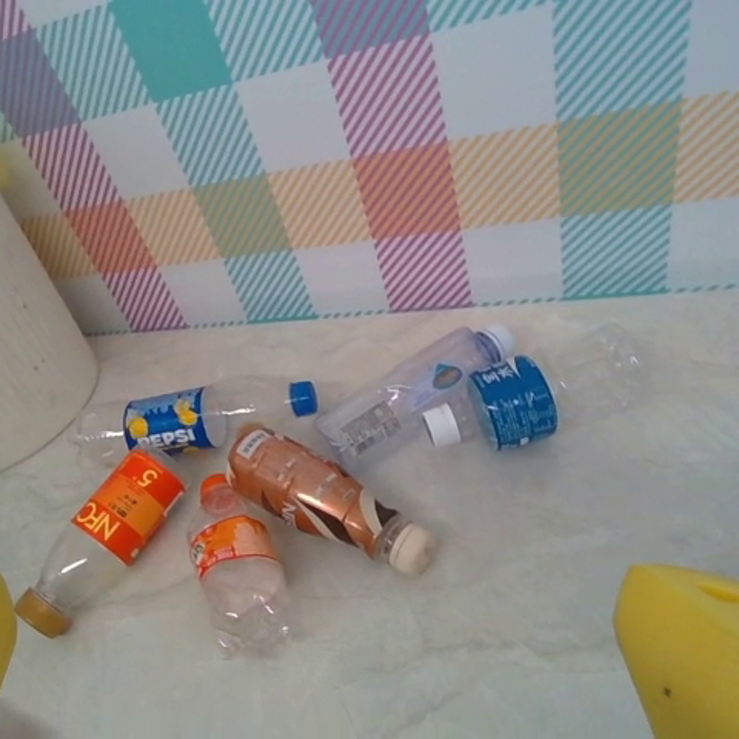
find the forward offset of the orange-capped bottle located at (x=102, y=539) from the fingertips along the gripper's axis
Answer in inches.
roughly 11.3 in

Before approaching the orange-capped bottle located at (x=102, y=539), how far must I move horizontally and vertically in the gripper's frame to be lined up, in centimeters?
left 15.5 cm; down 24.5 cm

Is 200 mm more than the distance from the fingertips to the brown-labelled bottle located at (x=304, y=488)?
no

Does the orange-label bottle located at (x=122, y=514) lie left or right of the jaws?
left

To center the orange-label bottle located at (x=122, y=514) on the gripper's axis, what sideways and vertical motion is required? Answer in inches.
left 5.6 in; down 9.2 in

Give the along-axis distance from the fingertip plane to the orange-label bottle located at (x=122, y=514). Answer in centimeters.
roughly 30.3 cm

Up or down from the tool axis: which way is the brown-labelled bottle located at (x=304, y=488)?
down

